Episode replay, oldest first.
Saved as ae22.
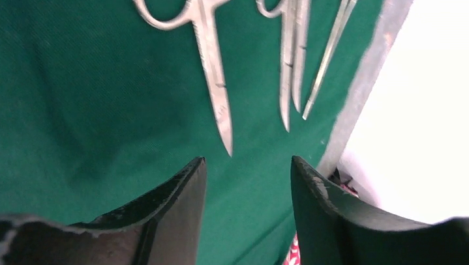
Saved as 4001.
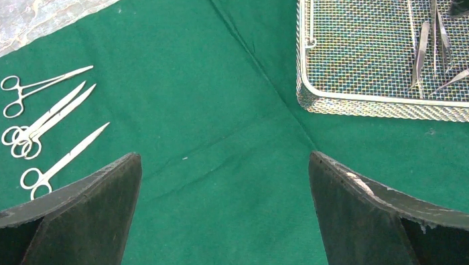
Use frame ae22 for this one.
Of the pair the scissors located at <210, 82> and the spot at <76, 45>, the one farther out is the scissors located at <210, 82>.
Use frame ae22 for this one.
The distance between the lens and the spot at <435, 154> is 41.8 centimeters.
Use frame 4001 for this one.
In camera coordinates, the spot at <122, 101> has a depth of 40.0 centimeters.
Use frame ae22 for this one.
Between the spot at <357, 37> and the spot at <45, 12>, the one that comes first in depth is the spot at <45, 12>.
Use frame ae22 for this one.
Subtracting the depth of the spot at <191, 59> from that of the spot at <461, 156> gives 26.3 centimeters.
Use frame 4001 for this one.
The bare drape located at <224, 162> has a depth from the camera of 36.8 centimeters.
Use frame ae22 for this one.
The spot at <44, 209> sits 11.7 centimeters from the camera.
